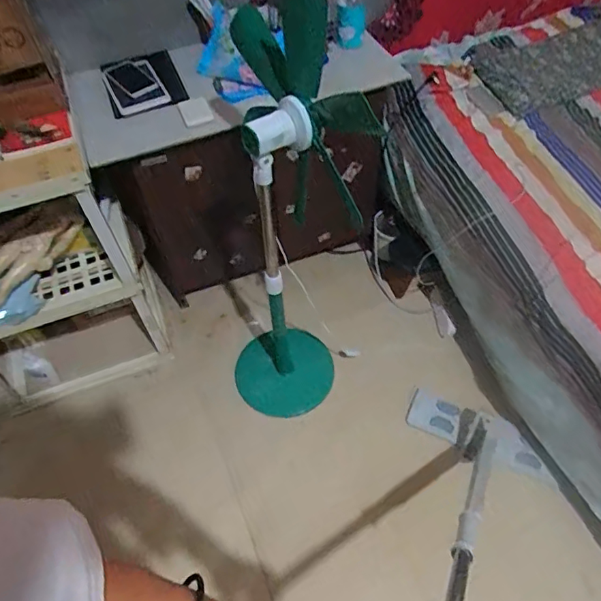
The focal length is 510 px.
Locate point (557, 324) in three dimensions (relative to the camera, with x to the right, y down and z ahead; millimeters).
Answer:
(587, 55, 1156)

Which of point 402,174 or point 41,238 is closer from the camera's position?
point 41,238

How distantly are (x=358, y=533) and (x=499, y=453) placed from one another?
1.415 ft

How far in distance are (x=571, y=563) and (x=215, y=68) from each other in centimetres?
157.6

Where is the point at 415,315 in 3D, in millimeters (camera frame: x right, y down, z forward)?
(372, 50, 1640)

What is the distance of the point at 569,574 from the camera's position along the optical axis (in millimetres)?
1316

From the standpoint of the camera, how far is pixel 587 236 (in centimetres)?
121.3

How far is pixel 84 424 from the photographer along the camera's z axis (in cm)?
149.9

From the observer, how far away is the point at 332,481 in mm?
1383

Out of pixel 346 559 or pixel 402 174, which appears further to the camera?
pixel 402 174

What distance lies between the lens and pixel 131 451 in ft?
4.840

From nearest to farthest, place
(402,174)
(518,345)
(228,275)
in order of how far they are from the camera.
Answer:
(518,345) < (402,174) < (228,275)

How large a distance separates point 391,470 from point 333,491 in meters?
0.167

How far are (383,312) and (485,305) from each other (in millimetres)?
334

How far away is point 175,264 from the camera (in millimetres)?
1611

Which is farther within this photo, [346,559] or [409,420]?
[409,420]

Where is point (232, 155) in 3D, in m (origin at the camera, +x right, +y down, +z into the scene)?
(-0.172, -0.364, 1.273)

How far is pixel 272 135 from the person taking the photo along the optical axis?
0.832m

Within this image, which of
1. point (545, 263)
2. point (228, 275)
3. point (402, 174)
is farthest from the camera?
point (228, 275)

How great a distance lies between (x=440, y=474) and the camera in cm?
132.6

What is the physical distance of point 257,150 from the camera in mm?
845

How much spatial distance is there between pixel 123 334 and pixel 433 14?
1.401 meters

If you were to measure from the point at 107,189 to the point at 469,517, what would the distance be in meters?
1.196
